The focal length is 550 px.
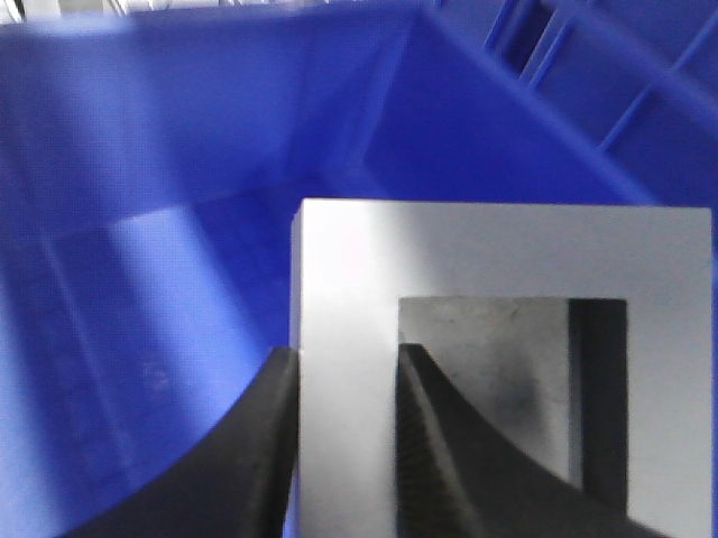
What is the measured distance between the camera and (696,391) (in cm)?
11.6

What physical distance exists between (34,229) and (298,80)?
0.713 ft

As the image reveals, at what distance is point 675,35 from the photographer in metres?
0.45

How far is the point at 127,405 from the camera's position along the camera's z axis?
34.6 cm

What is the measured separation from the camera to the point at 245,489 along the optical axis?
68 millimetres

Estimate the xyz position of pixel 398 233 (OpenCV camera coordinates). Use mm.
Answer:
(11, -2, 110)

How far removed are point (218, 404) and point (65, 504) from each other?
0.12 meters

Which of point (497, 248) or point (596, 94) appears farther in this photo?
point (596, 94)

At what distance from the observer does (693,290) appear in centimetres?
11.6

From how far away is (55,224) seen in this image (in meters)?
0.40

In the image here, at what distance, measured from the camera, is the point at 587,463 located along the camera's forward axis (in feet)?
0.42

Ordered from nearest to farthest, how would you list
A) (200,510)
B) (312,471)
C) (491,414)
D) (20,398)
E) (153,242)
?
(200,510), (312,471), (491,414), (20,398), (153,242)

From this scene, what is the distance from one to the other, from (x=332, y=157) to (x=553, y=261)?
41.3cm

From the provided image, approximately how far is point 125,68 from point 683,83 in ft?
1.40

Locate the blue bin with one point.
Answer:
(136, 168)

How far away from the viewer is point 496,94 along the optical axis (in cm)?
38.7

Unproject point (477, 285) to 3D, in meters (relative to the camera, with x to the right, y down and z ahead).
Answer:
(0.027, 0.008, 0.112)

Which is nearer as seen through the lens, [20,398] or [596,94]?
[20,398]
